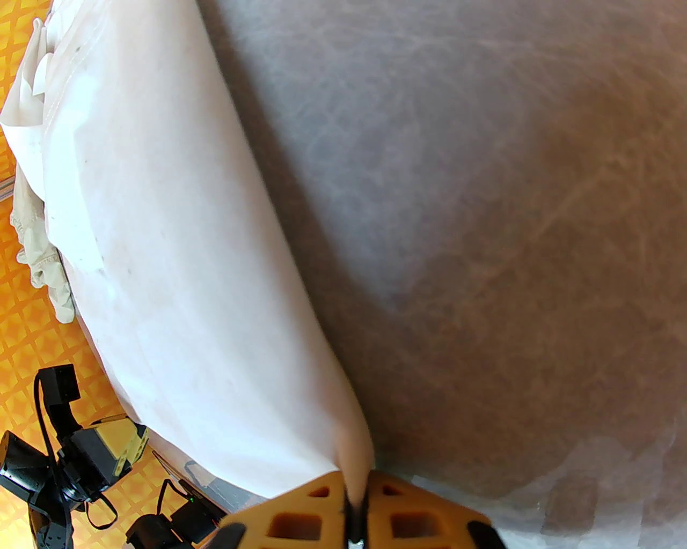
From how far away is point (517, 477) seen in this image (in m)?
0.067

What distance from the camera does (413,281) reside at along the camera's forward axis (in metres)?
0.063

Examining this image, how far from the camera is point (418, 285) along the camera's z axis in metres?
0.063

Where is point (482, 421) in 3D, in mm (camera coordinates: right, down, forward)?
(28, 27, 67)

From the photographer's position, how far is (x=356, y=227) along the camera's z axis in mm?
66

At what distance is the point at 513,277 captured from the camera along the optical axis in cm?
5.1

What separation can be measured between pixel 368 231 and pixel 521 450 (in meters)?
0.055

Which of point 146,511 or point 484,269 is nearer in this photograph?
point 484,269

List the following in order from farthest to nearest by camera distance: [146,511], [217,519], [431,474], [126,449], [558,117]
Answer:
1. [146,511]
2. [217,519]
3. [126,449]
4. [431,474]
5. [558,117]

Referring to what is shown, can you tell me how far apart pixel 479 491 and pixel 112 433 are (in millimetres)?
329

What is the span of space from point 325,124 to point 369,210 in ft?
0.059

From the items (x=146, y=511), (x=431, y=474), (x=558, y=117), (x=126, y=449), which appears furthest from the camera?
(x=146, y=511)

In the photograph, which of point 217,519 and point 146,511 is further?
point 146,511

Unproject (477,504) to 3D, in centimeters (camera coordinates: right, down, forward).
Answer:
(3.6, 5.7, 8.0)

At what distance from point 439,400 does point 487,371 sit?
0.015m

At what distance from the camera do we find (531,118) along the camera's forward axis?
0.127ft

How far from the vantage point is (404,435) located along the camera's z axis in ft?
0.275

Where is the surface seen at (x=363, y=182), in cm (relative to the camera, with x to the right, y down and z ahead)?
(0.3, -1.9, 6.0)

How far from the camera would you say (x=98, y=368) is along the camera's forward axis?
2.069 ft

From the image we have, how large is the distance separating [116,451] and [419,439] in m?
0.314

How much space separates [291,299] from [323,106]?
0.048 meters

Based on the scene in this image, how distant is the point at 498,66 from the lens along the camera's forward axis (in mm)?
38
